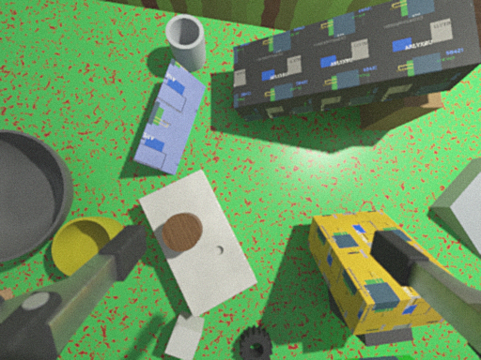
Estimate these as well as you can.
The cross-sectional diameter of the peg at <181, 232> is 3.9 cm.
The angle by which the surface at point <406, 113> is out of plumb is 0°.
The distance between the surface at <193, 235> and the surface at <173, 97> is 16.4 cm.
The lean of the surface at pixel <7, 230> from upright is 57°.
